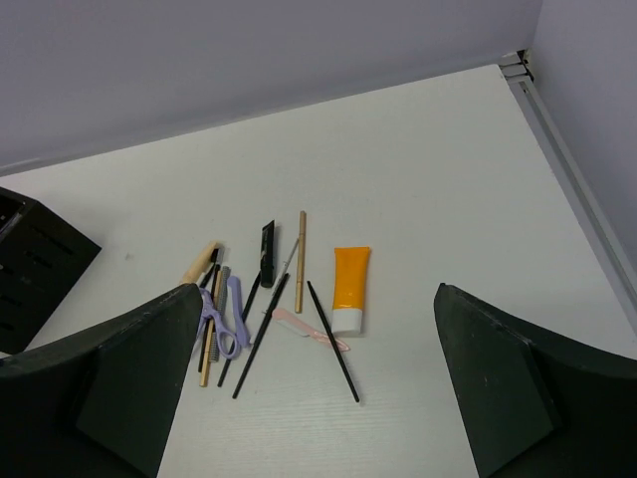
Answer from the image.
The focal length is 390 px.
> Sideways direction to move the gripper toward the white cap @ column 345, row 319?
right
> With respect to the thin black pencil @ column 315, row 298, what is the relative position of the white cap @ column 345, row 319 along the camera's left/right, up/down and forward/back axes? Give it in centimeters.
3.5 right, 1.8 down, 3.7 back
